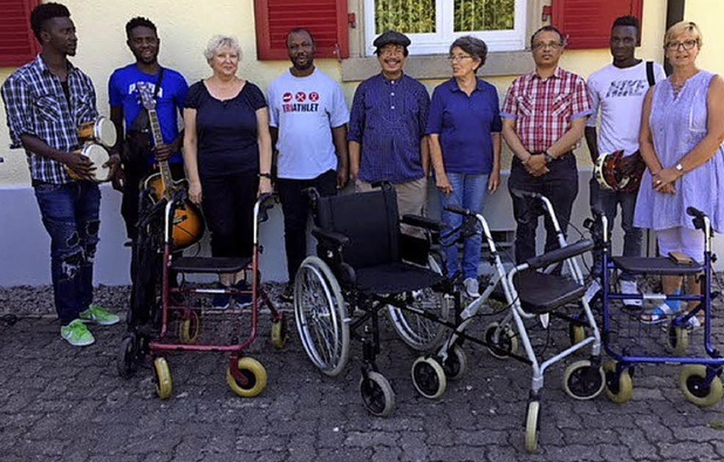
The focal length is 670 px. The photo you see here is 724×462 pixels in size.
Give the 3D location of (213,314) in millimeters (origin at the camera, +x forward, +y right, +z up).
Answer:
(4837, -1067, -603)

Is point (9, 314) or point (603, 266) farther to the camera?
point (9, 314)

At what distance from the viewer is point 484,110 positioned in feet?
15.1

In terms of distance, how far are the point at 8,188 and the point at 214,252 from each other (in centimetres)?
189

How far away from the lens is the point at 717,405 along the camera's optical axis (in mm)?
3403

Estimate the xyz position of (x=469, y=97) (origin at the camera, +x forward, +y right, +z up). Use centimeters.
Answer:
(460, 74, 91)

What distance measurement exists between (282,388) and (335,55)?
8.47ft

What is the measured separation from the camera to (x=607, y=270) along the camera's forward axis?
3549 mm

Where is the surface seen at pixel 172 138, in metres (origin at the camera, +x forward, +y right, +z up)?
(4.71, -1.33, 0.64)

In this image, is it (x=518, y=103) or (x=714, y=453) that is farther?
(x=518, y=103)

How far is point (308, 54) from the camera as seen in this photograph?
4.61 m

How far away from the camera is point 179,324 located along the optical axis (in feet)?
14.1

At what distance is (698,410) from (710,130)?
158cm

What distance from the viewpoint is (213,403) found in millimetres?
3567

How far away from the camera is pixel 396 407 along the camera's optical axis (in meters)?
3.46

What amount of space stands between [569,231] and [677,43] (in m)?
1.89

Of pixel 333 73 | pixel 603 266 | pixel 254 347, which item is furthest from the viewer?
pixel 333 73

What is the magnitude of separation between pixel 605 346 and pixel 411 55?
279 cm

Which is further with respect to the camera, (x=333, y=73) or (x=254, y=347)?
(x=333, y=73)

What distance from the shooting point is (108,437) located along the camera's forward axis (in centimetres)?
327

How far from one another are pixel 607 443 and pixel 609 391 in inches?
15.9

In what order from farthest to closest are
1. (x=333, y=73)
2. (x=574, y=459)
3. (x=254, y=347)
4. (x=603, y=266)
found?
(x=333, y=73)
(x=254, y=347)
(x=603, y=266)
(x=574, y=459)

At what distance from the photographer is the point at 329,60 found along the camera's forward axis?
16.9ft
